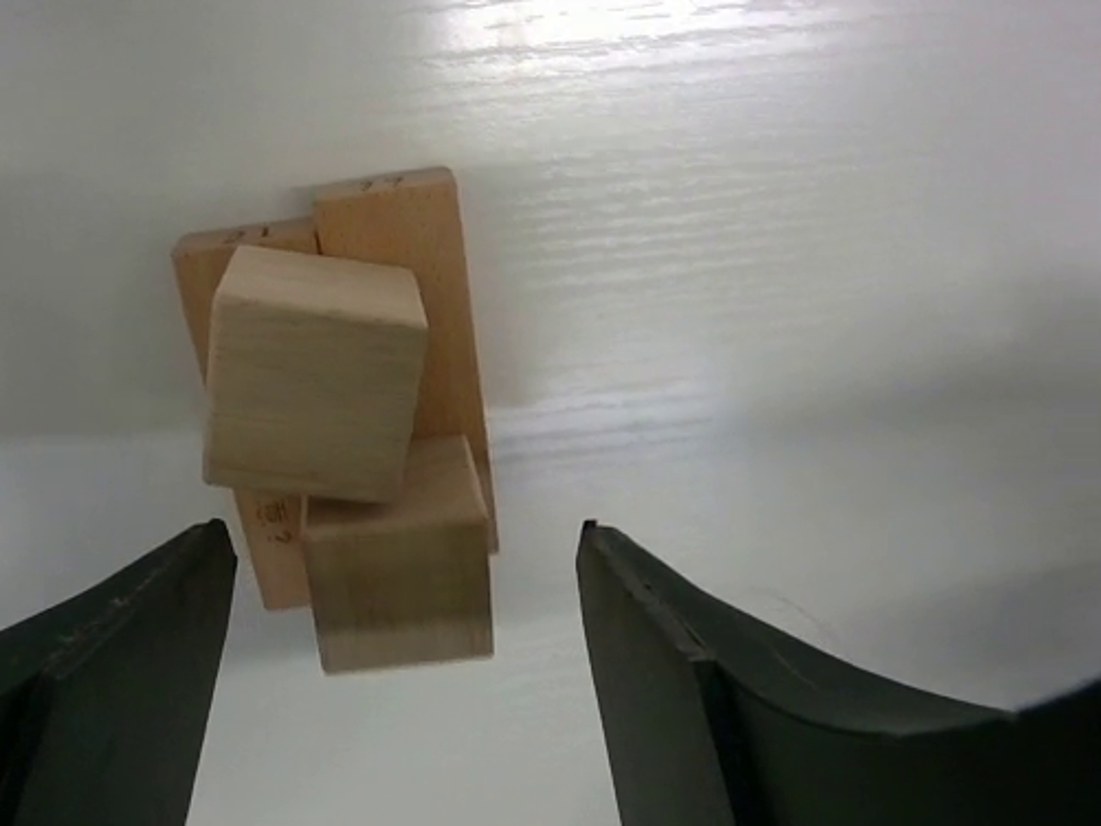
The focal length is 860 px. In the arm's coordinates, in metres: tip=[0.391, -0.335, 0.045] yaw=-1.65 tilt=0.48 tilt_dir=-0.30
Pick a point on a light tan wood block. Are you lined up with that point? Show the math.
Light tan wood block: pixel (398, 570)
Going straight down, the gripper lands at: (400, 540)
Error right in the picture: about -0.001 m
Error up in the picture: about 0.002 m
Picture right, in the arm's axes = (cos(yaw), sin(yaw)) = (cos(-1.65), sin(-1.65)) = (-0.079, -0.997)
Picture up, in the arm's axes = (-sin(yaw), cos(yaw)) = (0.997, -0.079)
Move = error right * picture right + error up * picture up = -0.001 * (-0.079, -0.997) + 0.002 * (0.997, -0.079) = (0.002, 0.001) m
Target = tip + move = (0.391, -0.335) + (0.002, 0.001) = (0.393, -0.334) m
Distance to move = sqrt(0.002^2 + 0.001^2) = 0.002 m
Lined up (within 0.02 m)? 0.002 < 0.02, so yes
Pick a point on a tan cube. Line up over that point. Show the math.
Tan cube: pixel (315, 335)
Going straight down, the gripper lands at: (400, 540)
Error right in the picture: about -0.011 m
Error up in the picture: about 0.041 m
Picture right, in the arm's axes = (cos(yaw), sin(yaw)) = (cos(-1.65), sin(-1.65)) = (-0.079, -0.997)
Picture up, in the arm's axes = (-sin(yaw), cos(yaw)) = (0.997, -0.079)
Move = error right * picture right + error up * picture up = -0.011 * (-0.079, -0.997) + 0.041 * (0.997, -0.079) = (0.042, 0.008) m
Target = tip + move = (0.391, -0.335) + (0.042, 0.008) = (0.433, -0.327) m
Distance to move = sqrt(0.042^2 + 0.008^2) = 0.043 m
Lined up before moving (within 0.02 m)? 0.043 >= 0.02, so no
